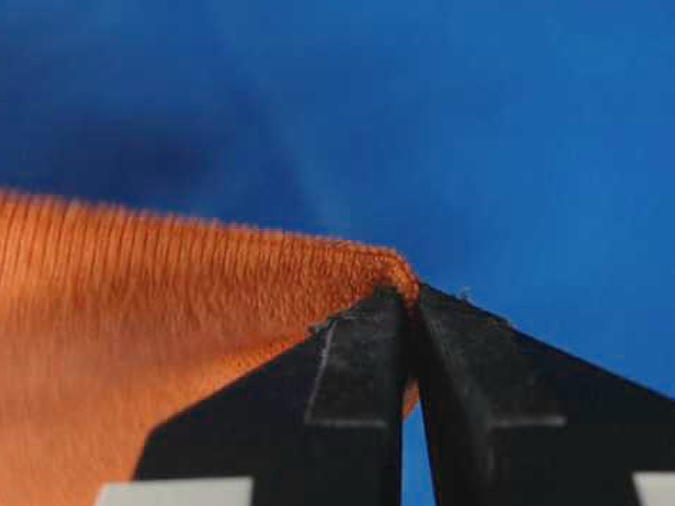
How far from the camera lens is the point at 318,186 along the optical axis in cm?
30.2

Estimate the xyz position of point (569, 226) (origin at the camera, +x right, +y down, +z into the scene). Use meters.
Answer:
(0.076, -0.009, 0.304)

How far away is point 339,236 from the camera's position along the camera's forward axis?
0.30 meters

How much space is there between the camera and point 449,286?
0.970 ft

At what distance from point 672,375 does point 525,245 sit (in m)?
0.06

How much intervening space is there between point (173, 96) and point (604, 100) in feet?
0.47

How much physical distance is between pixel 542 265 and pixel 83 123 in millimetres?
155

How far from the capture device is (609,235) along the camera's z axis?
304mm

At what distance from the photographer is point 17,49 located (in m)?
0.31

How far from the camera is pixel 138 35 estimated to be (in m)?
0.31

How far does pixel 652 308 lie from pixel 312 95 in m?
0.13

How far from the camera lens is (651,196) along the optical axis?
30.8 centimetres

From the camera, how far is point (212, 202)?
29.7cm

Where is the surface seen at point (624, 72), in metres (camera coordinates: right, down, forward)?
(0.099, -0.062, 0.319)

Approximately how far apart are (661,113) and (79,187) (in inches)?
7.67

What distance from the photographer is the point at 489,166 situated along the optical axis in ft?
1.01

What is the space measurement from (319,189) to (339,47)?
0.05 m

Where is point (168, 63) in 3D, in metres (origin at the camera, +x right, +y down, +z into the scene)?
(-0.056, -0.062, 0.309)
